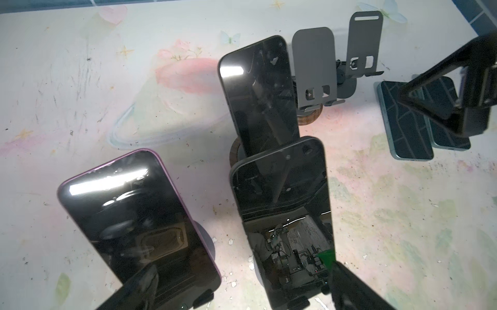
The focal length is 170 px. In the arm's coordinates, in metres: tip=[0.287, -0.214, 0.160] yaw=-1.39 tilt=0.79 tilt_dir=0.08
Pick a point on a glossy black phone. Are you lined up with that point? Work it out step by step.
Glossy black phone: at (282, 214)
Going straight down, the gripper lands at: (228, 247)
Offset right in the picture ≈ 0.034 m
Offset up in the picture ≈ 0.029 m
Picture right, in the arm's axes = (cos(yaw), sin(yaw)) = (cos(-1.39), sin(-1.39)) = (0.180, -0.984)
Picture up, in the arm's axes = (-sin(yaw), cos(yaw)) = (0.984, 0.180)
Move = offset right × picture right + offset up × picture up = 0.034 × (0.180, -0.984) + 0.029 × (0.984, 0.180) = (0.035, -0.028) m
Target = tip + move = (0.287, -0.214) + (0.035, -0.028) = (0.322, -0.242) m
Distance to move = √(0.035² + (-0.028)²) = 0.045 m
Lined up (within 0.02 m)? 0.045 ≥ 0.02, so no
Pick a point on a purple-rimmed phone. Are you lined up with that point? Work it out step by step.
Purple-rimmed phone: at (134, 214)
Going straight down, the gripper lands at: (228, 247)
Offset right in the picture ≈ -0.079 m
Offset up in the picture ≈ 0.031 m
Picture right, in the arm's axes = (cos(yaw), sin(yaw)) = (cos(-1.39), sin(-1.39)) = (0.180, -0.984)
Picture up, in the arm's axes = (-sin(yaw), cos(yaw)) = (0.984, 0.180)
Move = offset right × picture right + offset up × picture up = -0.079 × (0.180, -0.984) + 0.031 × (0.984, 0.180) = (0.016, 0.083) m
Target = tip + move = (0.287, -0.214) + (0.016, 0.083) = (0.303, -0.131) m
Distance to move = √(0.016² + 0.083²) = 0.085 m
Lined up (within 0.02 m)? 0.085 ≥ 0.02, so no
